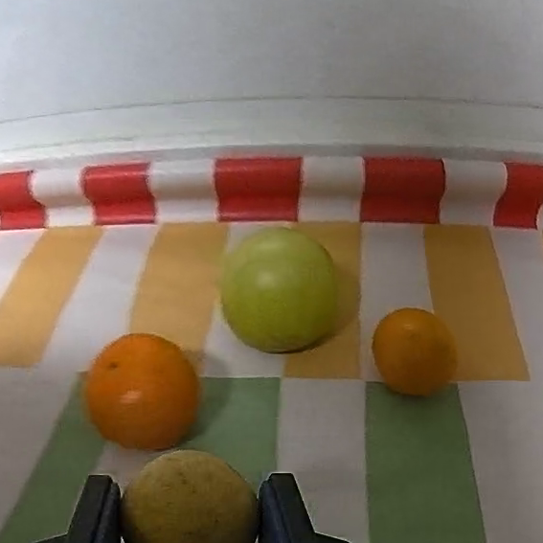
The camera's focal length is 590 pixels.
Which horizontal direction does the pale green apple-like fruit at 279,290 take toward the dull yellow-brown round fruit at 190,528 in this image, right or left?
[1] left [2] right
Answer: [1]
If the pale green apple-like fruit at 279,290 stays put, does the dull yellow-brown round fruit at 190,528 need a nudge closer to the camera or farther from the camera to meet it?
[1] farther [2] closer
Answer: [1]
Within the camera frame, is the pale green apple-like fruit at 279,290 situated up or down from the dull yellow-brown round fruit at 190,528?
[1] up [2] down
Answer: [1]
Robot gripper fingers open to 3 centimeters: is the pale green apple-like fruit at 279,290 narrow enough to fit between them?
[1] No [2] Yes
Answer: [1]
